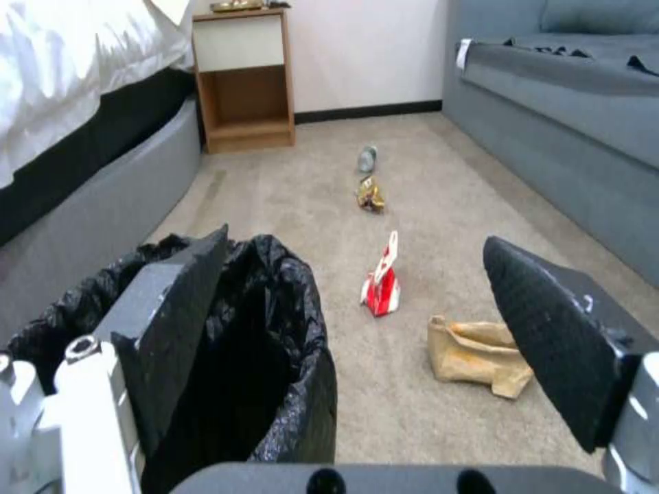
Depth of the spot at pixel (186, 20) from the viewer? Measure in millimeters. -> 1178
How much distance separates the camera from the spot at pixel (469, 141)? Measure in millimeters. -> 1477
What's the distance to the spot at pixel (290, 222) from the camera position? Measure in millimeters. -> 1010
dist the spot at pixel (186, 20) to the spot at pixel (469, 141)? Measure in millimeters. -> 1195
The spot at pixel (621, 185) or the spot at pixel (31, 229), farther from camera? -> spot at pixel (621, 185)
